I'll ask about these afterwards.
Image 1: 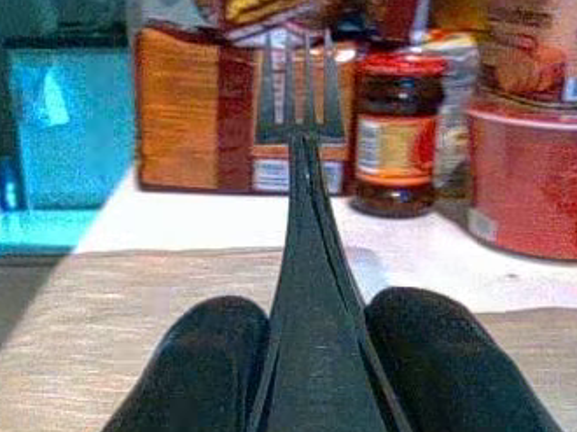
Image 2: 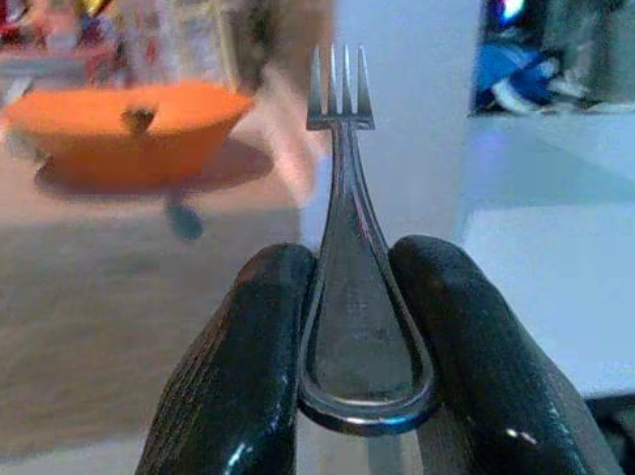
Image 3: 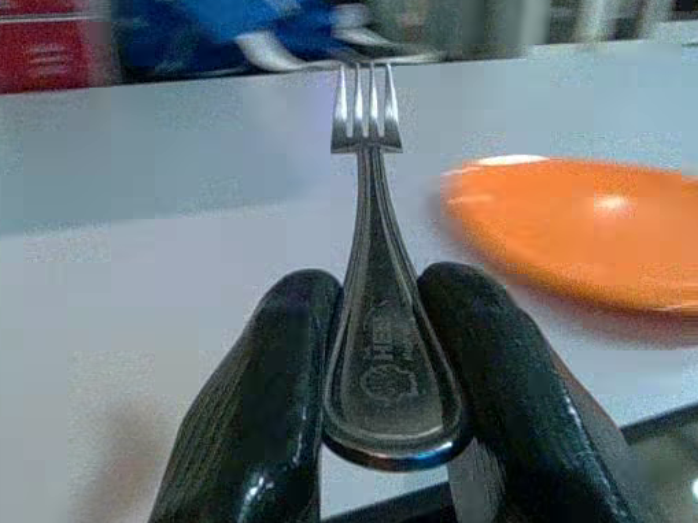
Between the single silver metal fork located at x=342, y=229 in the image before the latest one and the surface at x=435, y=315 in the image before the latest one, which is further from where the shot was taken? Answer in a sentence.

My answer is the single silver metal fork located at x=342, y=229 in the image before the latest one.

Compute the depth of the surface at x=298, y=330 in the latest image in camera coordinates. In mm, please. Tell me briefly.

About 74 mm.

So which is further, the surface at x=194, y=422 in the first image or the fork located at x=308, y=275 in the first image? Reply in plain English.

The fork located at x=308, y=275 in the first image, I'd say.

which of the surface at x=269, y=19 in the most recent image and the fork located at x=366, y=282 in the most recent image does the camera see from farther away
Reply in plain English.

The surface at x=269, y=19 in the most recent image, I'd say.

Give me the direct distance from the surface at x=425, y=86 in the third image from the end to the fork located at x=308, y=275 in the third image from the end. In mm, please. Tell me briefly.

Roughly 384 mm in a straight line.

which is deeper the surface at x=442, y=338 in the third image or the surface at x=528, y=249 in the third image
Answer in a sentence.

The more distant is the surface at x=528, y=249 in the third image.

